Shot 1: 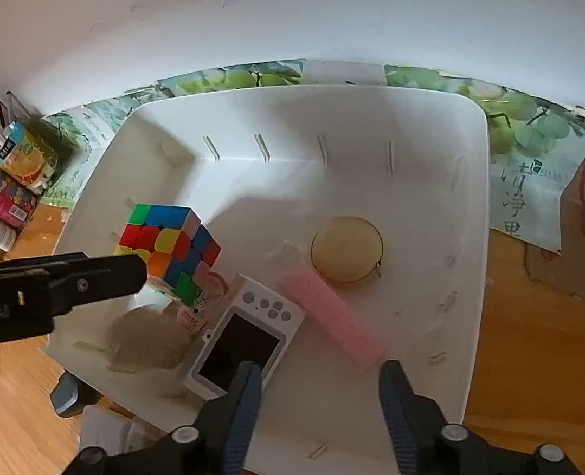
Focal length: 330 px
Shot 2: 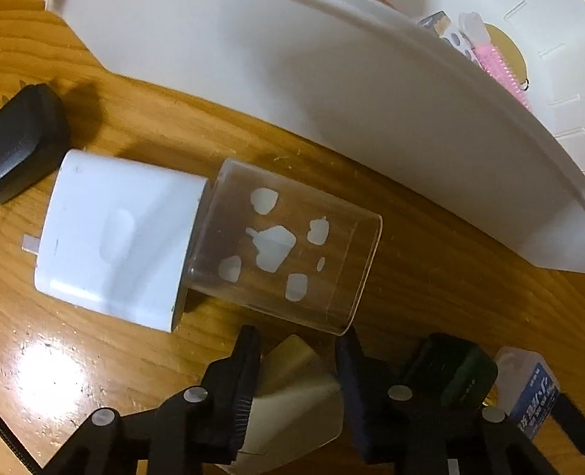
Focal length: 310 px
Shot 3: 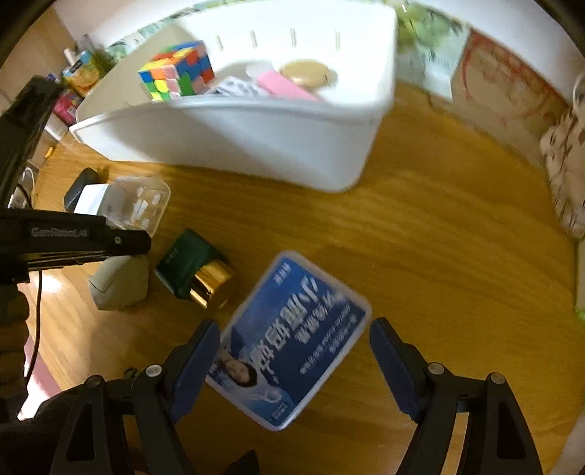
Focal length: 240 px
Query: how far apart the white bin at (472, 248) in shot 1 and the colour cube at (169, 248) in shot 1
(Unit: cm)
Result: Around 18 centimeters
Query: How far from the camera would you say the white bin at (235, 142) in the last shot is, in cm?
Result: Around 14 centimeters
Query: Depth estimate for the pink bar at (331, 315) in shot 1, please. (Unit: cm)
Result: Around 21 centimeters
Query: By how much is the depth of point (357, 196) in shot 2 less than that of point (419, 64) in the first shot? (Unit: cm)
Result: 4 centimeters
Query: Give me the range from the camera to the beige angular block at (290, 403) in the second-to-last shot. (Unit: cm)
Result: Around 10 centimeters
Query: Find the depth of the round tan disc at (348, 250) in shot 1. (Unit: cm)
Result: Around 24 centimeters
